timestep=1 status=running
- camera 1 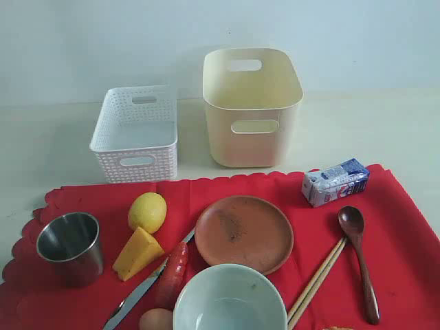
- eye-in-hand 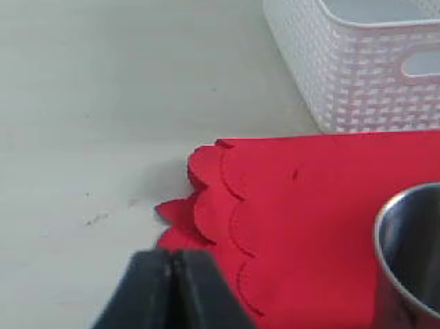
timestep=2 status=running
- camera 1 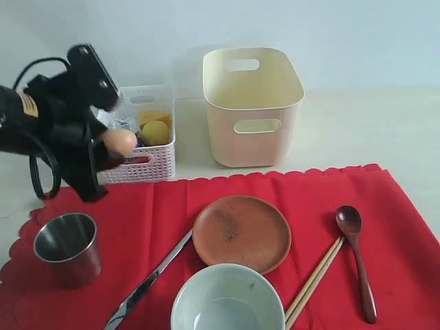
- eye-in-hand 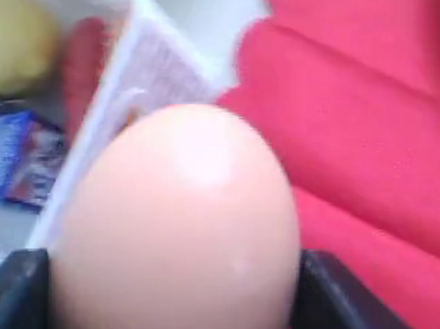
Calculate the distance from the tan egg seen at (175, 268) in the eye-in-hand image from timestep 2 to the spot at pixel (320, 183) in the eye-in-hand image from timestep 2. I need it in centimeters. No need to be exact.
19
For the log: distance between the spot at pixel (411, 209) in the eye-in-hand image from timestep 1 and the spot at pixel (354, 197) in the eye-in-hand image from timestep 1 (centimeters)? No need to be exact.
10
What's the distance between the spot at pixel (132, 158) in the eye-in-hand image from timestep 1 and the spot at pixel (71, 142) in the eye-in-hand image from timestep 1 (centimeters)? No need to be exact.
4
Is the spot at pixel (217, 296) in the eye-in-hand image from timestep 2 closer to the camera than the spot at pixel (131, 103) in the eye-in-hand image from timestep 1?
Yes
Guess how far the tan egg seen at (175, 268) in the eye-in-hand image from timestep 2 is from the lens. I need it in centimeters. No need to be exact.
10
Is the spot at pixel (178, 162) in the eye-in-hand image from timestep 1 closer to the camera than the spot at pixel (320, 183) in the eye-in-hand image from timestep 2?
No
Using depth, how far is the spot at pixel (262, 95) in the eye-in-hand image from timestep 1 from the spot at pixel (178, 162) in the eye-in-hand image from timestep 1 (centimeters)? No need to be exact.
9
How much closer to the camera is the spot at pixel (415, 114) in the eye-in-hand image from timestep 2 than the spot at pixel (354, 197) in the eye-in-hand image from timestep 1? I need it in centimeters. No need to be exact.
12
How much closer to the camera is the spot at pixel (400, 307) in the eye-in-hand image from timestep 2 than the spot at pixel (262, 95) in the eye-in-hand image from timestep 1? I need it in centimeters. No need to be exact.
21
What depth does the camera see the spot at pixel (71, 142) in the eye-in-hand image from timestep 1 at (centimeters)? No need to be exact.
44
